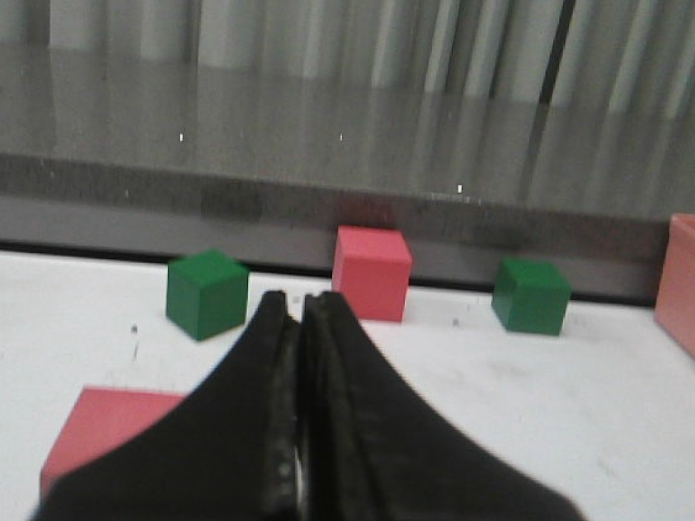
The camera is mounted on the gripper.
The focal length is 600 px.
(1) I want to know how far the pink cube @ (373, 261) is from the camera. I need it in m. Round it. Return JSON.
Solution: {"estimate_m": 0.51}
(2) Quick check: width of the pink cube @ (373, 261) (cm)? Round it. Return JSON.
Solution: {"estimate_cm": 6}
